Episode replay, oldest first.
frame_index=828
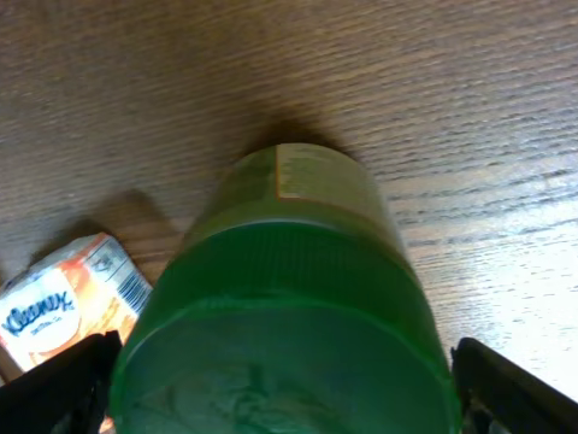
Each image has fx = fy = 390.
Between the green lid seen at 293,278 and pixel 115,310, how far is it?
Just about 10.1 cm.
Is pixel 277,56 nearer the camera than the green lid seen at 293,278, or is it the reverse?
The green lid seen at 293,278, I think.
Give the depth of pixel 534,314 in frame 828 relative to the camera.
Estimated at 16.2 cm.
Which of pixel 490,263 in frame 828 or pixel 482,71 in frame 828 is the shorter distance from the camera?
Pixel 482,71 in frame 828, I think.
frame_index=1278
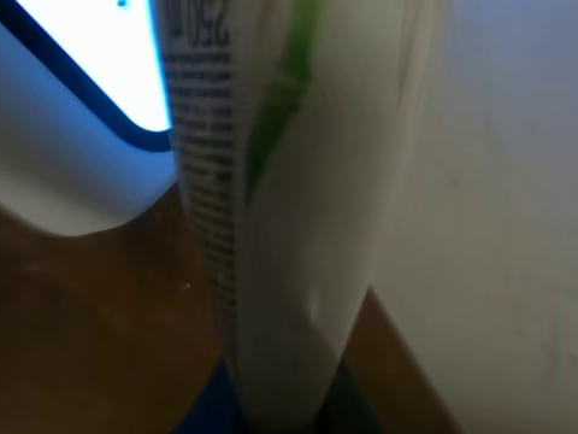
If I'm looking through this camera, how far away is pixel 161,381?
About 20.2 cm from the camera.
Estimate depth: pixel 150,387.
Around 19.6 cm.
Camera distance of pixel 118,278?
Approximately 18.6 cm.
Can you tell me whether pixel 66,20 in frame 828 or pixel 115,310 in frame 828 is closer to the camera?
Pixel 66,20 in frame 828 is the nearer one.
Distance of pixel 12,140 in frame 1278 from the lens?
Estimated at 10.9 cm.
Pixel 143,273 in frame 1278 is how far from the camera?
Roughly 19.7 cm.
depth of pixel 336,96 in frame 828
Around 12.9 cm.
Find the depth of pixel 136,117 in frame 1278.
11.8 cm from the camera.
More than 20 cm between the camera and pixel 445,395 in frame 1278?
Yes.
